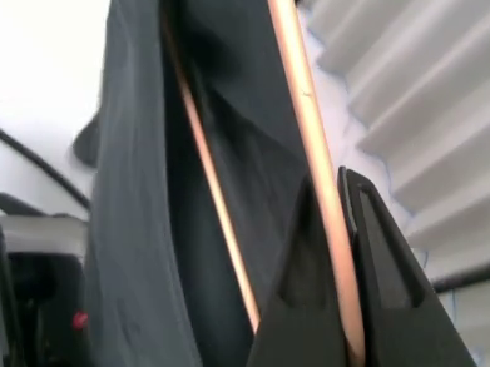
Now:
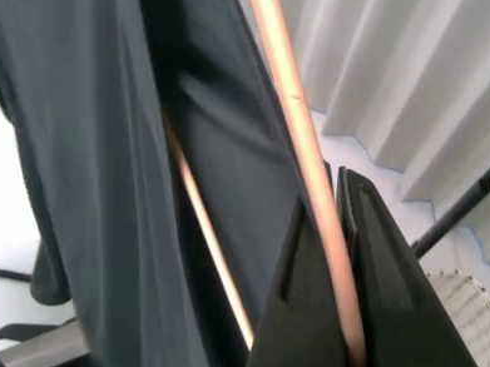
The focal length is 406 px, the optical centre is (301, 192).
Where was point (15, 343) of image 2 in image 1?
[3, 214]
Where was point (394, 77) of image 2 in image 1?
[448, 125]
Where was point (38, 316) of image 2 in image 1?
[25, 196]
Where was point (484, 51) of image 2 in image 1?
out of view
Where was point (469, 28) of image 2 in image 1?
out of view
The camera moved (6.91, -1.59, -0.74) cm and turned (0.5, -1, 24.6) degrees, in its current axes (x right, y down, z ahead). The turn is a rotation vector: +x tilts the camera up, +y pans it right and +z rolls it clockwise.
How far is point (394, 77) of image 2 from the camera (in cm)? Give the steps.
Same point in image 1: (448, 125)
Lens distortion: small
Corrected for the turn = (448, 125) rotated by (-0.5, 1, -24.6) degrees = (415, 71)
Parallax in x = 415 - 394 = 21 px
Pixels from centre = 415 - 301 = 114 px
Depth = (focal length * move right - pixels from centre * move ahead) / parallax = (406 * 6.91 - 114 * (-0.74)) / 21 = (2805.46 - (-84.36)) / 21 = 2889.82 / 21 = 137.6 cm
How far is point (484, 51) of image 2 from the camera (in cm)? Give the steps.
Same point in image 1: out of view, so can't triangulate
Estimated depth ~ 112.7 cm
